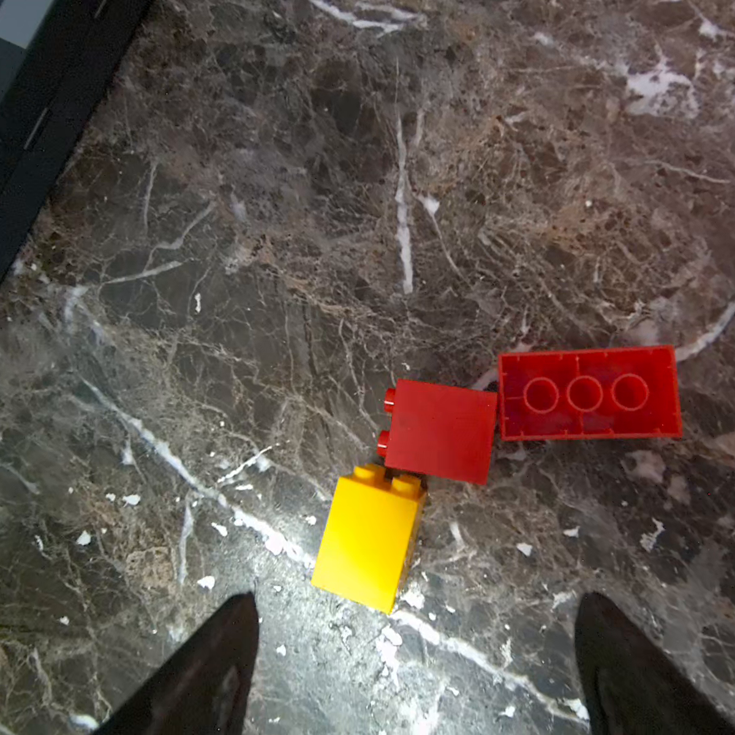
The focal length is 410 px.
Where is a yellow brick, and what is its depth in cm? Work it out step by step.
Position in the image: (370, 531)
Edge pixels: (326, 524), (412, 547)
Size in pixels = sqrt((412 - 326)**2 + (547 - 524)**2) = 89 px
Actual size ~ 3.3 cm
Depth = focal length * actual size / size in pixels = 410 * 3.3 / 89 = 15.2 cm
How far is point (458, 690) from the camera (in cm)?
17.0
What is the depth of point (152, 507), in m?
0.199
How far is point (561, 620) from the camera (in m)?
0.168
